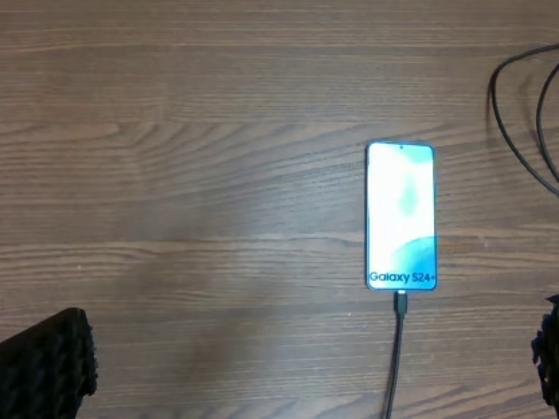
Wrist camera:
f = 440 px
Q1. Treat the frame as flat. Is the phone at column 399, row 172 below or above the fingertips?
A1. Above.

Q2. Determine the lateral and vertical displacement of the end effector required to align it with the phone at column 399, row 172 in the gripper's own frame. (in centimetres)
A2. Right 10.3 cm, then down 13.0 cm.

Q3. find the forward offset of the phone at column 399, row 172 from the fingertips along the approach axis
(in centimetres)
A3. ~35.6 cm.

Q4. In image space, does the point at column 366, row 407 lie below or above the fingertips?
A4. Below.

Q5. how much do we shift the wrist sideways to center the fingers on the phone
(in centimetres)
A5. Right 10.3 cm.

